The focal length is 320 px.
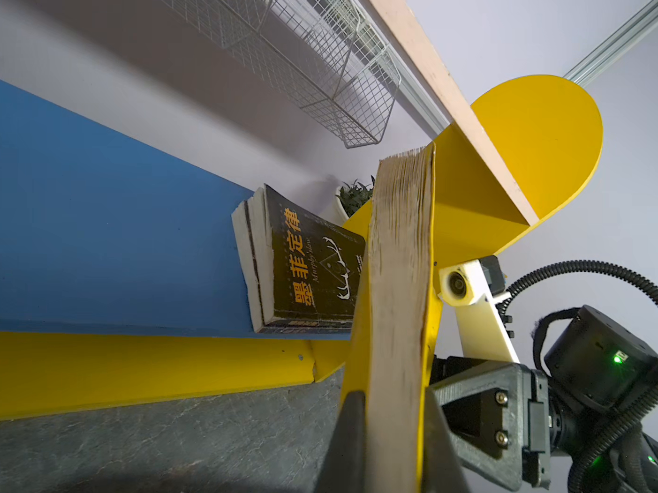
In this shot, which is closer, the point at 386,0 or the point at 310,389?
the point at 386,0

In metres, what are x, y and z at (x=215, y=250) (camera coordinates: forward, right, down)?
(0.352, -0.113, 0.003)

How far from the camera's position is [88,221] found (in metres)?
0.281

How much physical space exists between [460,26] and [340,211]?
39.8 centimetres

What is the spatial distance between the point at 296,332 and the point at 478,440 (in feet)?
0.679

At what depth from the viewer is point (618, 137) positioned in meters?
0.605

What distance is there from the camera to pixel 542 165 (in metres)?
0.350

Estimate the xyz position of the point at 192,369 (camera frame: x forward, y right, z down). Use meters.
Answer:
(0.413, -0.155, 0.135)

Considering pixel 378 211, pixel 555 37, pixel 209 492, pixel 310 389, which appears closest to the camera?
pixel 378 211

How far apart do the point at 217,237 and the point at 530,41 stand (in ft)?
2.315

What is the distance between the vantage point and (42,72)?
0.464 m

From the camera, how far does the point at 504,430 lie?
18.3 centimetres

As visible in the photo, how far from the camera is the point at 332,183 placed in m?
0.764

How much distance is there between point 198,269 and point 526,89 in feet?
1.486

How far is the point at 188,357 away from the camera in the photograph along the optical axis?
417mm

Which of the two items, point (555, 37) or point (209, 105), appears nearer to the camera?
point (209, 105)

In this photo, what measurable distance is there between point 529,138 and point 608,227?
0.422m

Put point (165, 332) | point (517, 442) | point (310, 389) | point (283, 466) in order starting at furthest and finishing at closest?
1. point (310, 389)
2. point (283, 466)
3. point (165, 332)
4. point (517, 442)

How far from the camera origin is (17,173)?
0.877 feet

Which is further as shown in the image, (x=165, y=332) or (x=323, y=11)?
(x=323, y=11)

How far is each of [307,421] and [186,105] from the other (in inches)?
19.45

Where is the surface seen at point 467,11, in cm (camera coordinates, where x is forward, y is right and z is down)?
(51.7, 25.0, -39.6)

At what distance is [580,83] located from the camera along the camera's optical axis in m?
0.663
